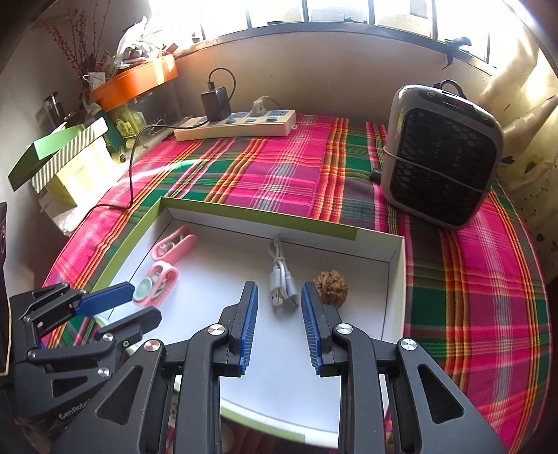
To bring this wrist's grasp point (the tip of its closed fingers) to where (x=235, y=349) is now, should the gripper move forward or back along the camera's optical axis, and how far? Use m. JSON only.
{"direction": "back", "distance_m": 0.059}

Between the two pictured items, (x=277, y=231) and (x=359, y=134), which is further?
(x=359, y=134)

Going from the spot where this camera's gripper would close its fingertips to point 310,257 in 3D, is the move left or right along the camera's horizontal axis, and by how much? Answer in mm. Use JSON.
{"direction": "right", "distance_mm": 26}

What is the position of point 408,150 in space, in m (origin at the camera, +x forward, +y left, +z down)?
(0.153, -0.115, -0.074)

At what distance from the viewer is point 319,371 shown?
0.07m

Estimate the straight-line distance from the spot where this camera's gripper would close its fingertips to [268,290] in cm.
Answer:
3.8

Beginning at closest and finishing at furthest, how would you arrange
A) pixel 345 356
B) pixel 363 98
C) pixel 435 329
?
pixel 345 356
pixel 435 329
pixel 363 98

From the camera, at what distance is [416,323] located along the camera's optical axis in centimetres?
13.1

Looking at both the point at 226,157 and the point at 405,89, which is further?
the point at 226,157

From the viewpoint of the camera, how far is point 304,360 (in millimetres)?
128

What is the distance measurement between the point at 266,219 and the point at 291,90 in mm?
398

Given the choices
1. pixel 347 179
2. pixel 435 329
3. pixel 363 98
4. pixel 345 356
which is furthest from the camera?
pixel 363 98

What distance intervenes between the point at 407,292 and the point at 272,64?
0.51 metres

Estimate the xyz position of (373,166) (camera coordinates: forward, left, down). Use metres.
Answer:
(0.263, -0.131, -0.093)

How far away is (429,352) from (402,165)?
6.34 inches

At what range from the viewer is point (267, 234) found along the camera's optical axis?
192 millimetres

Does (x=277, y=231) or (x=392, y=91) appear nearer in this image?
(x=277, y=231)

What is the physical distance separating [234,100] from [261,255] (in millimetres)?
471

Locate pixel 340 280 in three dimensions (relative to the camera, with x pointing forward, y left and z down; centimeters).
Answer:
(14.0, -4.3, 3.2)

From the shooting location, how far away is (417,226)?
0.19 m

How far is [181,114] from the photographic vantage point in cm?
52.9

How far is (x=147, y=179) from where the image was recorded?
31.1 centimetres

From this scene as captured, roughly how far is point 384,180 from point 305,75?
349 millimetres

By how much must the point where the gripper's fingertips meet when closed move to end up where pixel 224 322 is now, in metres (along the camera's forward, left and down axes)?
(-0.046, 0.023, 0.001)

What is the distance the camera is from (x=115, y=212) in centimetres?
26.7

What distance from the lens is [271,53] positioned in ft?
1.18

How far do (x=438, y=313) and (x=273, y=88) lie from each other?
1.714ft
